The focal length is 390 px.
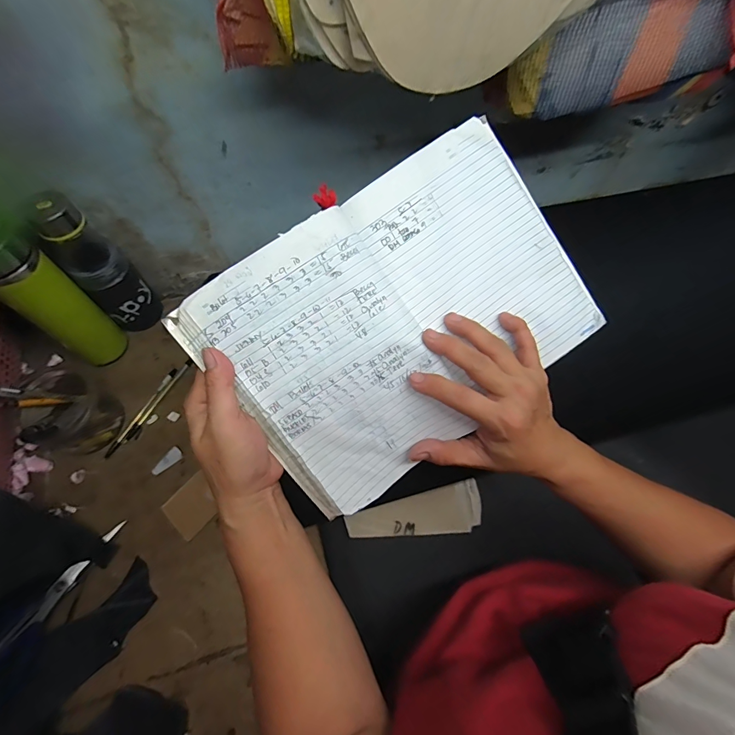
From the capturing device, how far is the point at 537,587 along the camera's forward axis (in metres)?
0.359

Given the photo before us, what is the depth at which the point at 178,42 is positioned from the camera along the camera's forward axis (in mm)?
340

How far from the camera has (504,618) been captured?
336 millimetres

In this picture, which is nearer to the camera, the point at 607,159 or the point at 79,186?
the point at 79,186

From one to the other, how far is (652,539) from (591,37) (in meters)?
0.418

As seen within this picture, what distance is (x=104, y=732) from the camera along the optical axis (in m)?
0.395

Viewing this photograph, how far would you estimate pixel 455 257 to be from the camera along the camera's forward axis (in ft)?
0.985

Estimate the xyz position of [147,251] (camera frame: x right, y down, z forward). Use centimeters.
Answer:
(-31.0, -16.4, 54.1)

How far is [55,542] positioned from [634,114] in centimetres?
94.5

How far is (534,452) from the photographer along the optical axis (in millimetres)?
294

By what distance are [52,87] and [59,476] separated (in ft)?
1.401

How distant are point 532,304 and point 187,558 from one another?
47.4cm

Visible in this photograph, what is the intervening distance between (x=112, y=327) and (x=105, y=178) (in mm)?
203

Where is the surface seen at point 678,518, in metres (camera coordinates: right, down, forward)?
(0.252, 0.122, 0.316)

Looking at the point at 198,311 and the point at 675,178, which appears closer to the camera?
the point at 198,311

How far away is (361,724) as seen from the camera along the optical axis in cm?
27.5

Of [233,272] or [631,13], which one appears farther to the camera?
[631,13]

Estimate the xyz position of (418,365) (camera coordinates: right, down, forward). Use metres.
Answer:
(0.038, -0.002, 0.291)

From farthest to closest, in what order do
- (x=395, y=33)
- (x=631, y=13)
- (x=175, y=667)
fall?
(x=175, y=667) → (x=631, y=13) → (x=395, y=33)

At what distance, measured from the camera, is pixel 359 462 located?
0.299 meters

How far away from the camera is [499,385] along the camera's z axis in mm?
278

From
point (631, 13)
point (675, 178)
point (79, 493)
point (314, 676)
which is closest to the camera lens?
point (314, 676)

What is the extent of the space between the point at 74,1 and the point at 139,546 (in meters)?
0.530
